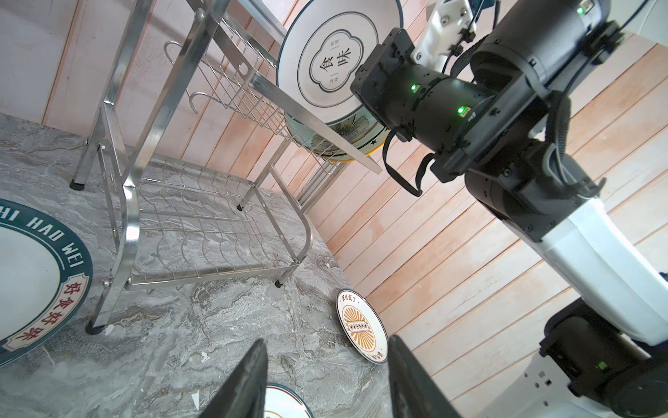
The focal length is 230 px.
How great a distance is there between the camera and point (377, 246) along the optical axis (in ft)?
2.63

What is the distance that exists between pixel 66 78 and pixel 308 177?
656 mm

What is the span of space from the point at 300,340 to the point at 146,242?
31.9 centimetres

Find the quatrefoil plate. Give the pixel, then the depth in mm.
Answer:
(332, 54), 343 mm

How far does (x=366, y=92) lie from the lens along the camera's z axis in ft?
0.74

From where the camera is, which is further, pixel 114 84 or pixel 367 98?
pixel 114 84

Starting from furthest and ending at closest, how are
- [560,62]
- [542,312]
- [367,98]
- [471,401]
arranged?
[471,401]
[542,312]
[367,98]
[560,62]

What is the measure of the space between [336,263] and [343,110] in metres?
0.54

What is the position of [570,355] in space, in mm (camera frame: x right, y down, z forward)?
(299, 163, 288)

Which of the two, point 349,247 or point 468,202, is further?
point 349,247

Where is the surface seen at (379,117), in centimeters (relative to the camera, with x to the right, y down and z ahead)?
(5.4, -9.6, 24.9)

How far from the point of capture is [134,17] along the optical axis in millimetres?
270

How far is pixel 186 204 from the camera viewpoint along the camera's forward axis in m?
0.50

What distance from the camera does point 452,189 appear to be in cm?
71.2

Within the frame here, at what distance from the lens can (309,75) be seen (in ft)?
1.15

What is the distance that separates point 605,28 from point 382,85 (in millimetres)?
143

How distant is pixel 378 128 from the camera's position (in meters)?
0.36

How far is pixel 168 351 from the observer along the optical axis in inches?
11.95
